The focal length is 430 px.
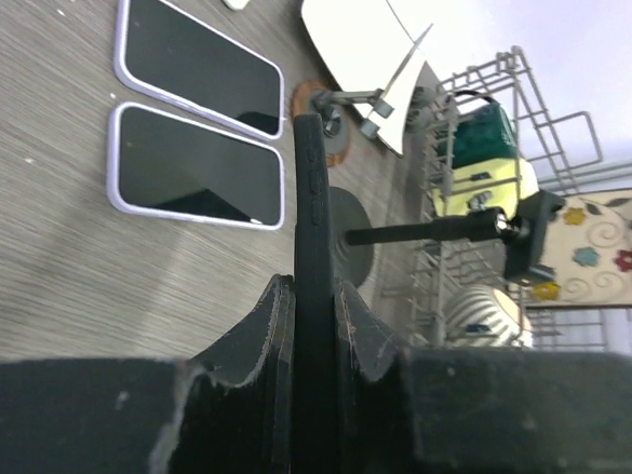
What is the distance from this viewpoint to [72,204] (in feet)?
0.849

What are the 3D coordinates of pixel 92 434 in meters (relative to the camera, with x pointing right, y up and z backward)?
(-0.016, -0.014, -0.031)

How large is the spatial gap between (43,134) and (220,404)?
0.269 metres

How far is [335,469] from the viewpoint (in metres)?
0.095

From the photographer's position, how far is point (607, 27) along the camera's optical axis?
63.7 cm

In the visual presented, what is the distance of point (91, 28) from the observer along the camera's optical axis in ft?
0.926

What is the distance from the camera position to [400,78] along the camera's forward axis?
576 millimetres

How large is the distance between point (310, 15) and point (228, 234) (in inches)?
9.98

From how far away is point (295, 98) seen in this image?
16.66 inches

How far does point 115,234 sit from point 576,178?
0.967 meters

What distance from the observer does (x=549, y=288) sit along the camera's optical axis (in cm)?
68.3

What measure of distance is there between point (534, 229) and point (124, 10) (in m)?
0.333

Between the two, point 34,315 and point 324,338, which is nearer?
point 324,338

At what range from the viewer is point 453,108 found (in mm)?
549

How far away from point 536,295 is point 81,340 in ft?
2.190

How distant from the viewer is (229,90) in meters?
0.352

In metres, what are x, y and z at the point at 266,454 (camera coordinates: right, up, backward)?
(-0.008, -0.033, -0.064)

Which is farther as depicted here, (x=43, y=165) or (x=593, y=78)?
(x=593, y=78)

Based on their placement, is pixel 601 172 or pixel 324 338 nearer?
pixel 324 338

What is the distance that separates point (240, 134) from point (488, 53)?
553mm

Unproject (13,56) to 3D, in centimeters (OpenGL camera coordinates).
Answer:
(-17.4, 10.4, -24.6)

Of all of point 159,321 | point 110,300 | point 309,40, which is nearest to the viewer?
point 110,300

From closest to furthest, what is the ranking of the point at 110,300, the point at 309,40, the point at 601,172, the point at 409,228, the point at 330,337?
the point at 330,337 → the point at 110,300 → the point at 409,228 → the point at 309,40 → the point at 601,172
